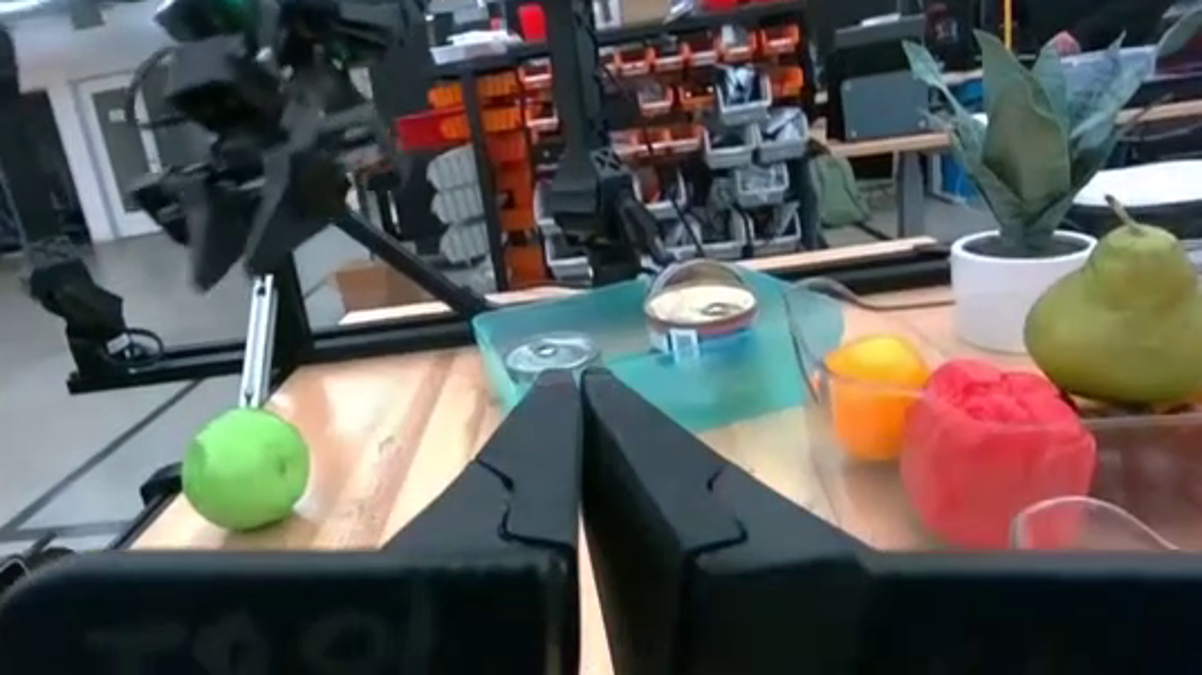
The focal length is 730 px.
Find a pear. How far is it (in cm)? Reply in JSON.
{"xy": [1122, 317], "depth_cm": 34.4}
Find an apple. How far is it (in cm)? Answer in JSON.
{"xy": [245, 460], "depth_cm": 46.6}
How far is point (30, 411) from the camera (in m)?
3.246
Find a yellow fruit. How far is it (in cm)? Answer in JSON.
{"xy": [880, 371], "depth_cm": 40.9}
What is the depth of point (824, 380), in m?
0.412
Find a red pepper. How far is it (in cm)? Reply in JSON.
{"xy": [999, 451], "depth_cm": 31.5}
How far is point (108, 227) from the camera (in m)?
5.008
